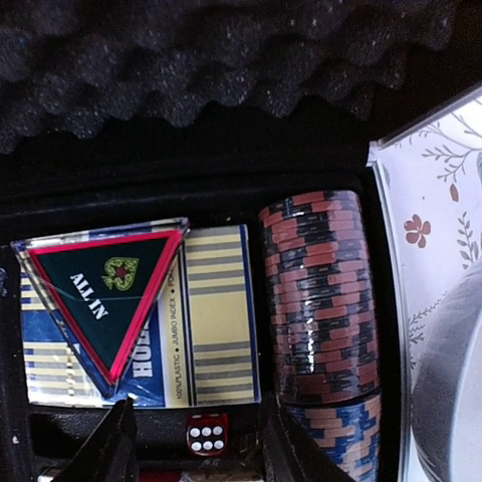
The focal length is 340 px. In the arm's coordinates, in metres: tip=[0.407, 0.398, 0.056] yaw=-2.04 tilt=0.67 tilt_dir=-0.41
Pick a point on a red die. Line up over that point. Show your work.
Red die: pixel (206, 429)
Spot straight below the gripper: (200, 399)
Offset right in the picture ≈ 0.002 m
Offset up in the picture ≈ -0.013 m
Picture right, in the arm's axes = (cos(yaw), sin(yaw)) = (cos(-2.04), sin(-2.04)) = (-0.452, -0.892)
Picture up, in the arm's axes = (-sin(yaw), cos(yaw)) = (0.892, -0.452)
Move = offset right × picture right + offset up × picture up = 0.002 × (-0.452, -0.892) + (-0.013) × (0.892, -0.452) = (-0.013, 0.004) m
New position = tip + move = (0.407, 0.398) + (-0.013, 0.004) = (0.394, 0.402) m
Length of the move = √((-0.013)² + 0.004²) = 0.014 m
Already lined up (within 0.02 m)? 0.014 < 0.02, so yes
